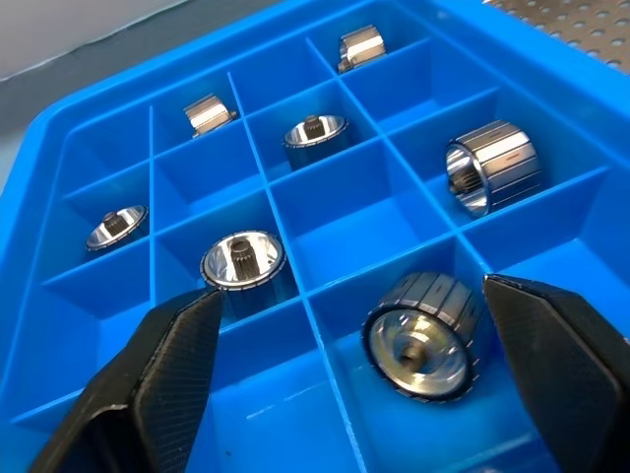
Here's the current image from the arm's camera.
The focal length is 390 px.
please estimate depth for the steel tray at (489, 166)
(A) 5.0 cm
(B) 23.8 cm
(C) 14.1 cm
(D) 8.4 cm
C
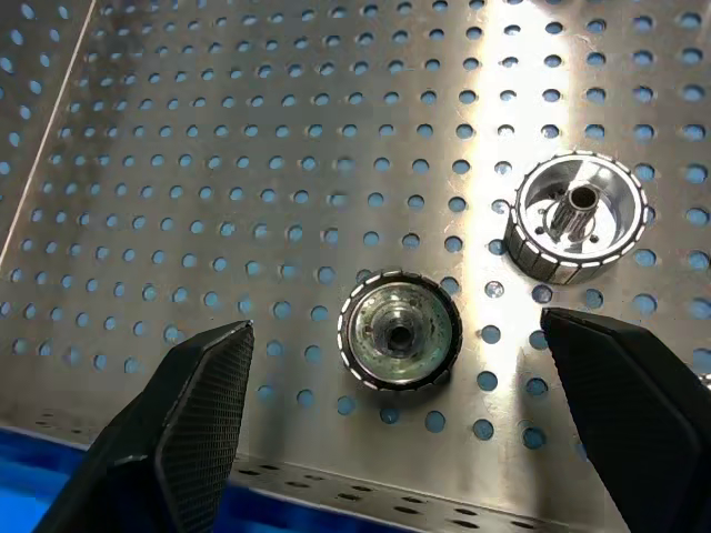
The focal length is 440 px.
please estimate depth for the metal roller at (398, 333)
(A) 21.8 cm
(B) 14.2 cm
B
